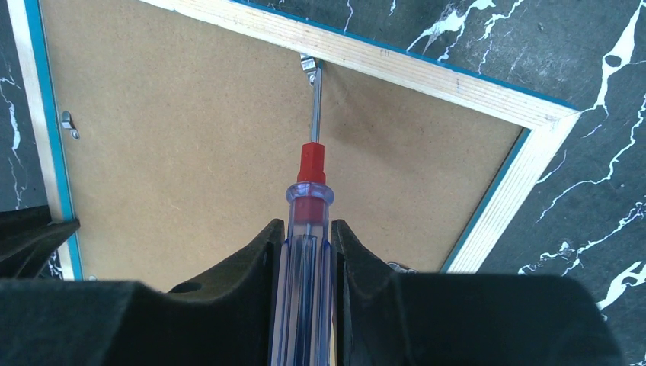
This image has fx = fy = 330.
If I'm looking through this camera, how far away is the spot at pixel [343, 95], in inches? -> 7.3 inches or so.
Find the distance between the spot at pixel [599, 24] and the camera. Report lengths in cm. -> Around 14.8 centimetres.
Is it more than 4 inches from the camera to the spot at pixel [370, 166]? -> yes
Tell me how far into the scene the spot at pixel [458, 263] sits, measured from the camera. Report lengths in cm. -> 20.6 centimetres or so.
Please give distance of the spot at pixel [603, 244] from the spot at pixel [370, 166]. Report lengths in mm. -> Looks like 141 millimetres.
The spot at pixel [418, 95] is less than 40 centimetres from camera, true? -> yes
